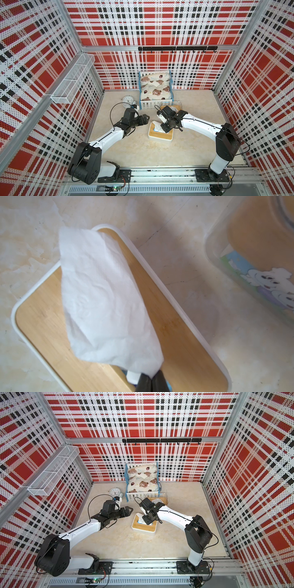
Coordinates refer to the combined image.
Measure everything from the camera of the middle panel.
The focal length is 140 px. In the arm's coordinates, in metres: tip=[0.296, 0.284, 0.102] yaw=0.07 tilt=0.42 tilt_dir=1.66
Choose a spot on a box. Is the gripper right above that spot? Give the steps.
Box: at (44, 319)
Going straight down, the gripper lands at: (151, 340)
Gap right in the picture ≈ -0.091 m
Gap up in the picture ≈ 0.037 m
Picture right, in the arm's axes = (cos(yaw), sin(yaw)) = (cos(0.07), sin(0.07)) = (0.998, 0.070)
Picture up, in the arm's axes = (-sin(yaw), cos(yaw)) = (-0.070, 0.998)
Move = gap right · picture right + gap up · picture up = -0.091 · (0.998, 0.070) + 0.037 · (-0.070, 0.998) = (-0.093, 0.031) m
Target = tip + move = (0.296, 0.284) + (-0.093, 0.031) = (0.203, 0.315) m
Distance to move = √((-0.093)² + 0.031²) = 0.098 m
Lined up (within 0.02 m)? 0.098 ≥ 0.02, so no
